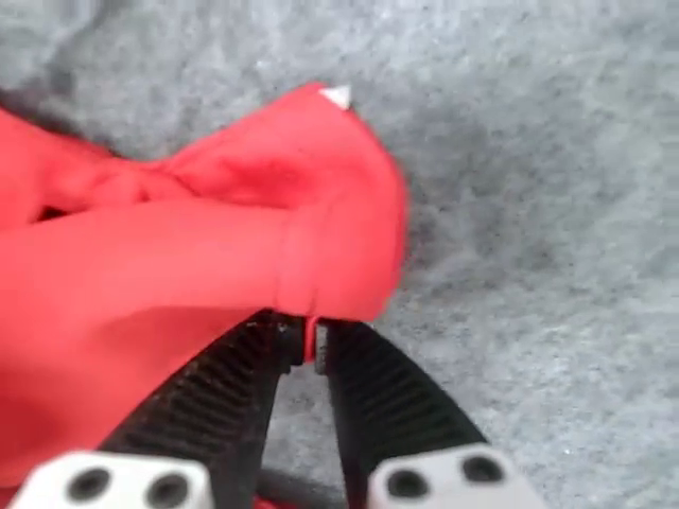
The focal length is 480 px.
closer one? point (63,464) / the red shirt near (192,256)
point (63,464)
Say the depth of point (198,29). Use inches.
3.6 in
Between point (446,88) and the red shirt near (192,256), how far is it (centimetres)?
6.5 cm
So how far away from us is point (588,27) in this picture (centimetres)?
8.8 cm
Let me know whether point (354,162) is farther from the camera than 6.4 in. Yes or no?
no
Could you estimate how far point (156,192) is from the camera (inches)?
4.0 in
